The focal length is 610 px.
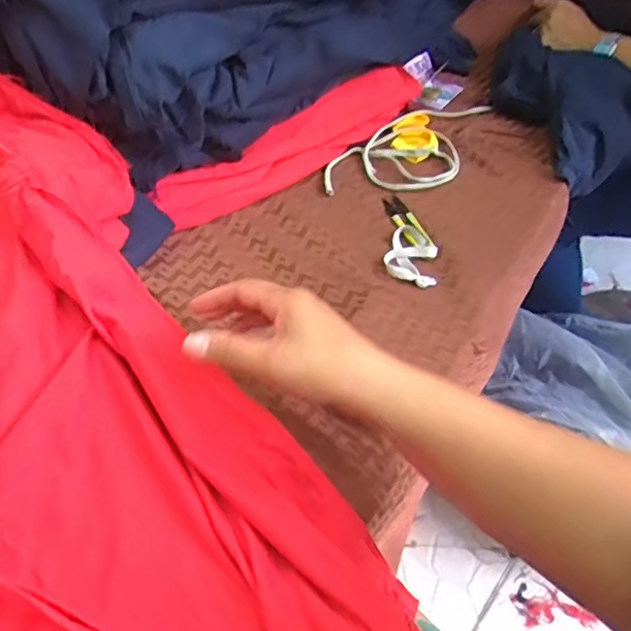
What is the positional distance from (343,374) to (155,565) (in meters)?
0.171

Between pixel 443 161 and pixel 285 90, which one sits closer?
pixel 285 90

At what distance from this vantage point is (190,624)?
13.94 inches

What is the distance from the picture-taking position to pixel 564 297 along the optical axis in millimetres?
1268

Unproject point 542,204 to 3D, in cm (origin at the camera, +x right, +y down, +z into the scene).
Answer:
(25.5, -12.4, 68.7)

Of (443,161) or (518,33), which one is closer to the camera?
(443,161)

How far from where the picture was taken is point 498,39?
0.890 m

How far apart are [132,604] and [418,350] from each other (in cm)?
28.5

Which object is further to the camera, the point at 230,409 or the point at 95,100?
the point at 95,100

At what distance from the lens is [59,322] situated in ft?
1.428

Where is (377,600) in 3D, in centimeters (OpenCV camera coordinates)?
(3.8, 17.3, 37.2)

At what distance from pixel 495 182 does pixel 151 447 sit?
0.495 metres

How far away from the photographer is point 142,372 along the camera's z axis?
1.380 feet

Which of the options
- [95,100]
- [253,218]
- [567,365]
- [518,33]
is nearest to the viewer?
[95,100]

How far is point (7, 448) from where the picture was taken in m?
0.407

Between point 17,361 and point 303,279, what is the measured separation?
0.837ft

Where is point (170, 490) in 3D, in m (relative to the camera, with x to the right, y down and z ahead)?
(-0.095, 0.115, 0.404)

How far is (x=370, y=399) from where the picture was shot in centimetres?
35.6

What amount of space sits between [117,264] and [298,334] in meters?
0.158

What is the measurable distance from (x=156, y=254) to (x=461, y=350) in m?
0.302

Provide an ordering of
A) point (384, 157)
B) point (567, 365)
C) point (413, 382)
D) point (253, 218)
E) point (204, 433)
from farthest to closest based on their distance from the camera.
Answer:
point (567, 365), point (384, 157), point (253, 218), point (204, 433), point (413, 382)

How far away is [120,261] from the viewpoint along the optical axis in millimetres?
439

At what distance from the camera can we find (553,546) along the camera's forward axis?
1.145 feet
